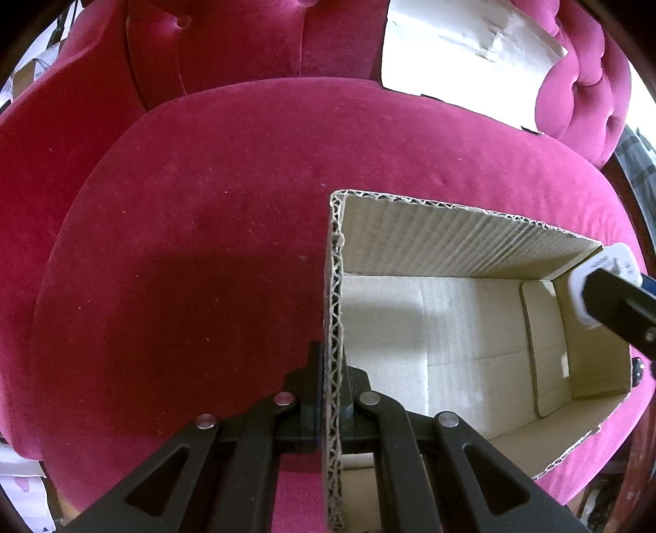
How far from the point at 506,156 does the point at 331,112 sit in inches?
8.38

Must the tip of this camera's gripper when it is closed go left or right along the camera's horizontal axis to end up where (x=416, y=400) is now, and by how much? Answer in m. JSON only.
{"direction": "right", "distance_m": 0.052}

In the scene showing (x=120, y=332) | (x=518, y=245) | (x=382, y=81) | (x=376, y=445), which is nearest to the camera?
(x=376, y=445)

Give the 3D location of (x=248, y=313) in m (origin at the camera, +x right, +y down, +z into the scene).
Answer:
(-0.043, 0.017, 0.140)

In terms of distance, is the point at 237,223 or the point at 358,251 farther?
the point at 237,223

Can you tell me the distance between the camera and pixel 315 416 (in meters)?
0.074

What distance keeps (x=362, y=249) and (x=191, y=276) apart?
0.357 feet

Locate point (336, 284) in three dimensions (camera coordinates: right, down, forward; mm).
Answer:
(4, 0, 79)

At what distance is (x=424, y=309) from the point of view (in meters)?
0.142

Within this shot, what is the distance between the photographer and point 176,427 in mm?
112

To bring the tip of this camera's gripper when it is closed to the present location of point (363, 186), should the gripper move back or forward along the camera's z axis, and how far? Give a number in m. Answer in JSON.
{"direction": "forward", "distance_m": 0.048}

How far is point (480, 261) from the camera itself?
0.423 ft

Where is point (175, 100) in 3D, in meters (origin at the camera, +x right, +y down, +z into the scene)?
(-0.224, -0.277, 0.255)

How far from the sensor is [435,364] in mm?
130

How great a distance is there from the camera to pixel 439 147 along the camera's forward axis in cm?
20.5

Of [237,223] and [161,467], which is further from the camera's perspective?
[237,223]

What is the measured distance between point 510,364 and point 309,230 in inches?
6.50

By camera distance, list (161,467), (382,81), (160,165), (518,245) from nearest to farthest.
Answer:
(161,467)
(518,245)
(160,165)
(382,81)

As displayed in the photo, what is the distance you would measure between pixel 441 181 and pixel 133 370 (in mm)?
274

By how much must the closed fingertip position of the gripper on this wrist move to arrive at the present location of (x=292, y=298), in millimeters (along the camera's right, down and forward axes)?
(-17, -26, 14)

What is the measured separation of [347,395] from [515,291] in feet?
0.507

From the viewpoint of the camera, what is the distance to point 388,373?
12.8 cm

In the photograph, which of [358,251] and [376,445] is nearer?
[376,445]

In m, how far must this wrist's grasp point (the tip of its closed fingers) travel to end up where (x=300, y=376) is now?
0.037

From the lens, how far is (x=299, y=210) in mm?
169

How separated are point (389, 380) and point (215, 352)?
9.8cm

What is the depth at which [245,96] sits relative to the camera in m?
0.239
